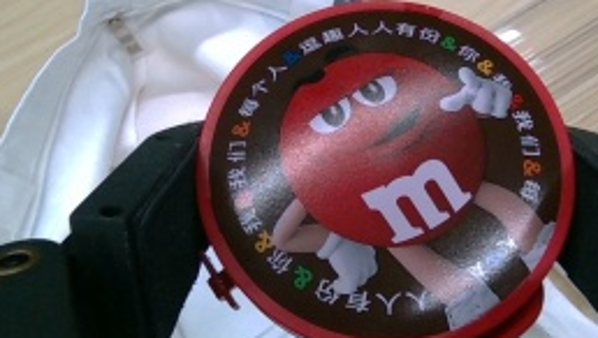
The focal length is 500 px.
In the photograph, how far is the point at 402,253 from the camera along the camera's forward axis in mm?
83

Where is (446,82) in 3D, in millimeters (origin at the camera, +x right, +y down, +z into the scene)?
(28, -16, 92)

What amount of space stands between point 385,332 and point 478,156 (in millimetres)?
34

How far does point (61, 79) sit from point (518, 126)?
0.815ft

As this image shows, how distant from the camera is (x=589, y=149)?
0.087 metres

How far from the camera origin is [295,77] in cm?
9.5

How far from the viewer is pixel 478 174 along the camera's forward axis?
8.6 cm

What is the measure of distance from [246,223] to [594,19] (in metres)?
0.343

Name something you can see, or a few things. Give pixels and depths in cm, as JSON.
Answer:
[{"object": "bag", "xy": [133, 89], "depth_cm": 31.8}, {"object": "tin", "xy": [385, 179], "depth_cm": 8.7}]

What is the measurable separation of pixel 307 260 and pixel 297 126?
0.024 metres

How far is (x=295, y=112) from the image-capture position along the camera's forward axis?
0.093 metres

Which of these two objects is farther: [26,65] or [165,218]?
[26,65]

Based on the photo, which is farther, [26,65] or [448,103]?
[26,65]

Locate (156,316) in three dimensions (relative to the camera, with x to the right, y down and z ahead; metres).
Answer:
(-0.021, 0.022, 0.078)

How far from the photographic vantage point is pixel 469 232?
83mm

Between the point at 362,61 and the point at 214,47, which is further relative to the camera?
the point at 214,47

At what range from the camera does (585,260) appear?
8.6cm

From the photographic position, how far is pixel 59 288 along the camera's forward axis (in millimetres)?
66
